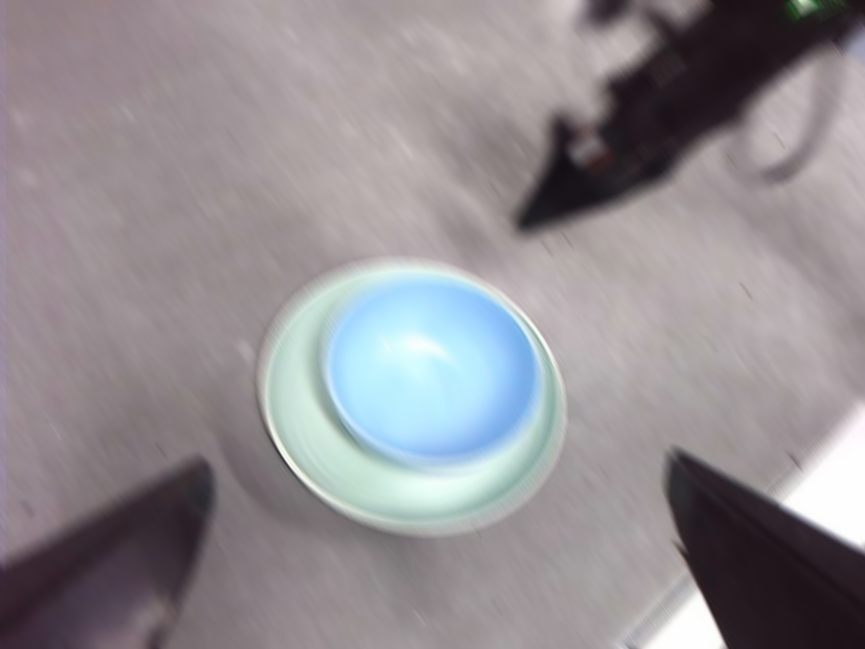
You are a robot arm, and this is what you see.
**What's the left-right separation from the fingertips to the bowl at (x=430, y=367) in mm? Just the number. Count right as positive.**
-10

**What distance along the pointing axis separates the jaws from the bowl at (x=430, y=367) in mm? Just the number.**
291

